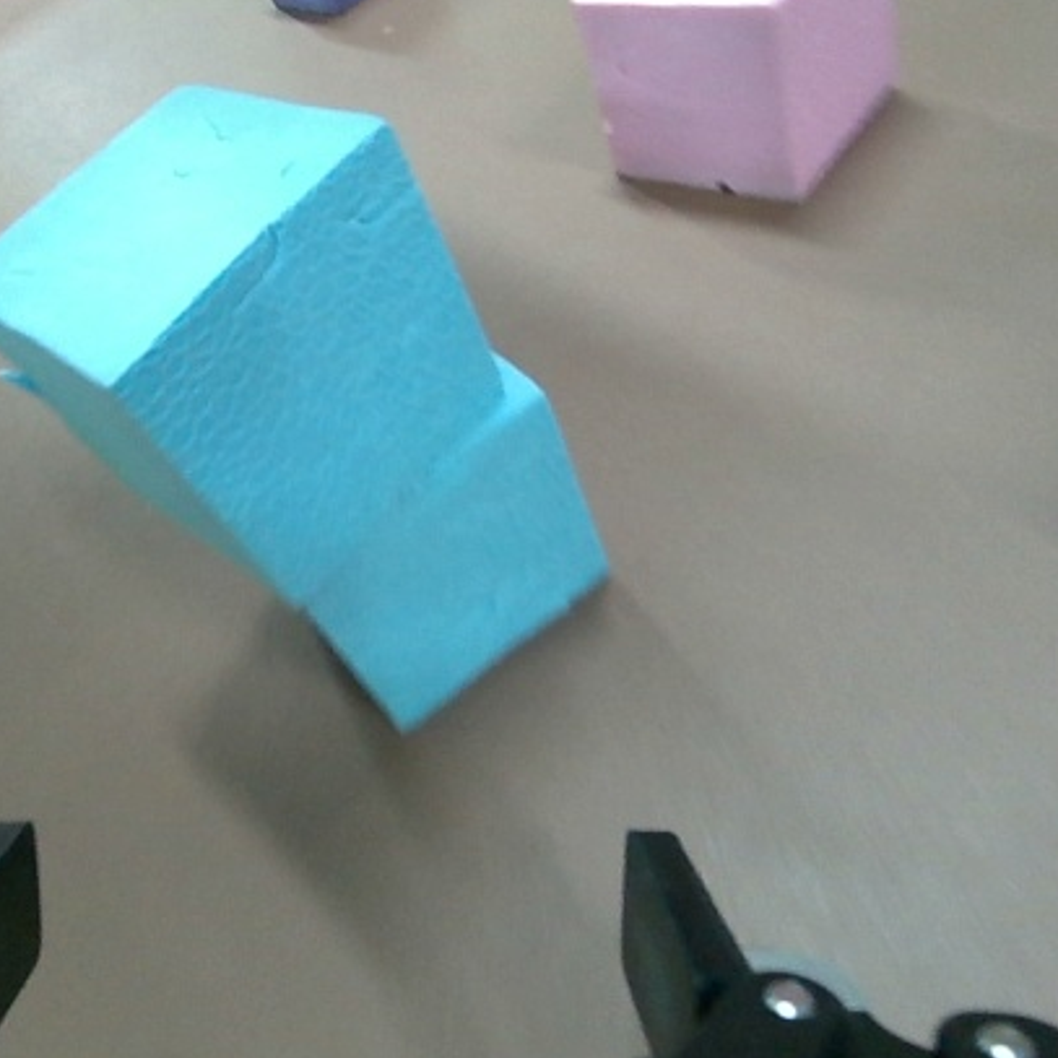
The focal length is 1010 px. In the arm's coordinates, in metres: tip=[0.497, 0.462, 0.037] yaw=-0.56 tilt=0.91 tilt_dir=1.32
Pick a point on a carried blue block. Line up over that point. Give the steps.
Carried blue block: at (484, 557)
Going straight down, the gripper lands at: (440, 937)
Offset right in the picture ≈ 0.025 m
Offset up in the picture ≈ 0.064 m
Picture right, in the arm's axes = (cos(yaw), sin(yaw)) = (cos(-0.56), sin(-0.56)) = (0.847, -0.531)
Picture up, in the arm's axes = (-sin(yaw), cos(yaw)) = (0.531, 0.847)
Move = offset right × picture right + offset up × picture up = 0.025 × (0.847, -0.531) + 0.064 × (0.531, 0.847) = (0.055, 0.041) m
New position = tip + move = (0.497, 0.462) + (0.055, 0.041) = (0.552, 0.503) m
Length of the move = √(0.055² + 0.041²) = 0.069 m
Lined up to begin with (within 0.02 m)? 0.069 ≥ 0.02, so no
